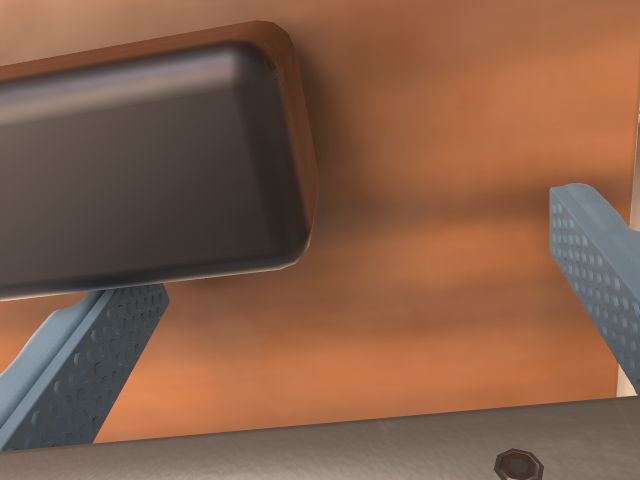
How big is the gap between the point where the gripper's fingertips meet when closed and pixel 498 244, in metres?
0.046

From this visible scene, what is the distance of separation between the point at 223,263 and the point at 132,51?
4.7cm

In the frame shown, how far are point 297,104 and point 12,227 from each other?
0.220ft

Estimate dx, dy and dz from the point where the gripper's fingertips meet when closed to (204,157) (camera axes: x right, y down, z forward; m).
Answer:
(-0.029, -0.019, -0.048)

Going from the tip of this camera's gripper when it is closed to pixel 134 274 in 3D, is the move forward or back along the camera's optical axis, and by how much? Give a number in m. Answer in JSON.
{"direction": "back", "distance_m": 0.034}

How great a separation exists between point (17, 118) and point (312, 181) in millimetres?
63

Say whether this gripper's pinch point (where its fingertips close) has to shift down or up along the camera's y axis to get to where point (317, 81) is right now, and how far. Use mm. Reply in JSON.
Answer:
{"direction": "up", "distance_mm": 44}

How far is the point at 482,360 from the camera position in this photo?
0.590ft

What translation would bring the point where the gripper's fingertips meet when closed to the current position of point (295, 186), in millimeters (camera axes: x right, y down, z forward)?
(-12, -14, -41)

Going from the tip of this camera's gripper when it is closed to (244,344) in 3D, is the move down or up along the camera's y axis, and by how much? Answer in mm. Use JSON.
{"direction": "down", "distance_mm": 33}

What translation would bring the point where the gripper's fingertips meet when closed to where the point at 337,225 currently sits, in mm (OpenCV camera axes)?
(-2, -7, 7)

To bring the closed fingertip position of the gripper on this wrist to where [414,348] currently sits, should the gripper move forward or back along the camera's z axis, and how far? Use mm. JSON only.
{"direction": "forward", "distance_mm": 27}

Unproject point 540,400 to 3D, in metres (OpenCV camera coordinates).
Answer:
(0.076, 0.056, 0.186)

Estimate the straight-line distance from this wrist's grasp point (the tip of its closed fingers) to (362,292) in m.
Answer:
0.024

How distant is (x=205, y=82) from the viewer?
98mm

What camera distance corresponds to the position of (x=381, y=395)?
0.190m

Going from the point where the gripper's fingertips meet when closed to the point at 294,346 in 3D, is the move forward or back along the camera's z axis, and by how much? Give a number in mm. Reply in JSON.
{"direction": "forward", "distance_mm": 30}

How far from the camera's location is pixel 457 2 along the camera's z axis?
12.9 centimetres

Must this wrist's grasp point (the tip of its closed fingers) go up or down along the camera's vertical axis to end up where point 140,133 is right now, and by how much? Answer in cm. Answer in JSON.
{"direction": "up", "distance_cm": 2.3}

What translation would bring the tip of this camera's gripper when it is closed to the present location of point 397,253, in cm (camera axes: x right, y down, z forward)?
(1.7, 0.2, 1.0)
